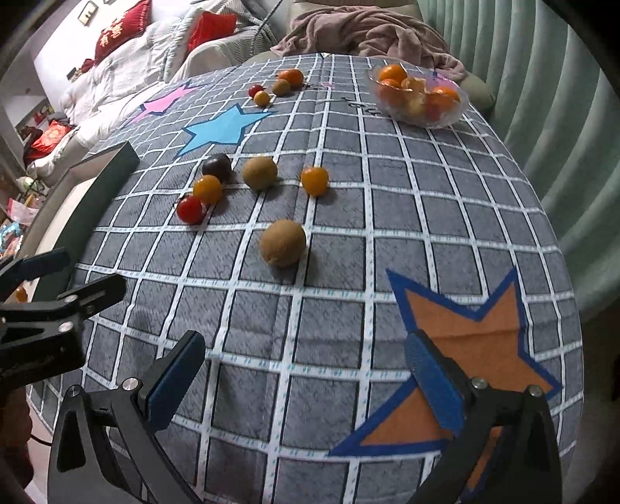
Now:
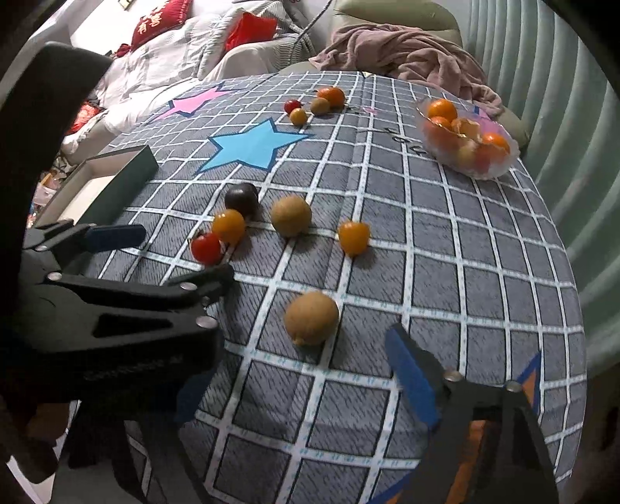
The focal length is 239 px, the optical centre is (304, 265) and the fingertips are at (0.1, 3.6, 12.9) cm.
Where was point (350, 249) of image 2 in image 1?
[313, 191]
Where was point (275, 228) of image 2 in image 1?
[248, 186]
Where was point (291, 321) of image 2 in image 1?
[265, 244]
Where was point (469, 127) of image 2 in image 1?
[416, 83]
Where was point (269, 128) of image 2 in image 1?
[237, 112]
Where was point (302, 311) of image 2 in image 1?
[272, 234]
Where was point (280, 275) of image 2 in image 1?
[254, 220]
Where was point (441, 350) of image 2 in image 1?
[408, 263]
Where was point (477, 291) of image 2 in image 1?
[436, 214]
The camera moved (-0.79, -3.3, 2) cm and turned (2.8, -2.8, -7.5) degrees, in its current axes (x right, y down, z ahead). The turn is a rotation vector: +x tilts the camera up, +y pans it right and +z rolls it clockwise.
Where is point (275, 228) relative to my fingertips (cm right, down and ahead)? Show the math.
Same point in image 1: (248, 186)
Lens distortion: too large to triangulate
Estimated depth ≈ 15.2 cm
Right of the camera = (x − centre x) × depth ÷ focal length = (275 − 304) × 15.2 ÷ 239 = -1.8 cm
Down from the camera = (y − centre y) × depth ÷ focal length = (228 − 265) × 15.2 ÷ 239 = -2.4 cm
Offset = (right, down, depth) − fingertips = (-1.8, -2.4, 15.2) − (0.1, 3.6, 12.9) = (-1.9, -6.0, 2.3) cm
Is that point where the fingertips would close? no
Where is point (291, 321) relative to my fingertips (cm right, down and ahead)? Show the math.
Same point in image 1: (265, 244)
Lens distortion: small
Without the rotation = (265, 244) rotated by (-2.8, 2.8, 7.5) degrees = (279, 252)
Parallax in y = 252 − 321 = -69 px
Pixels from centre = 252 − 265 = -13 px
Depth = (focal length × move down − pixels from centre × move ahead) ÷ parallax = (239 × (-3.3) − (-13) × 2) ÷ (-69) = (-788.7 − (-26)) ÷ (-69) = -762.7 ÷ (-69) = 11.1 cm
Right of the camera = (x − centre x) × depth ÷ focal length = (291 − 304) × 11.1 ÷ 239 = -0.6 cm
Down from the camera = (y − centre y) × depth ÷ focal length = (321 − 265) × 11.1 ÷ 239 = 2.6 cm
Offset = (right, down, depth) − fingertips = (-0.6, 2.6, 11.1) − (0.1, 3.6, 12.9) = (-0.7, -1.0, -1.8) cm
Is that point where the fingertips would close? maybe
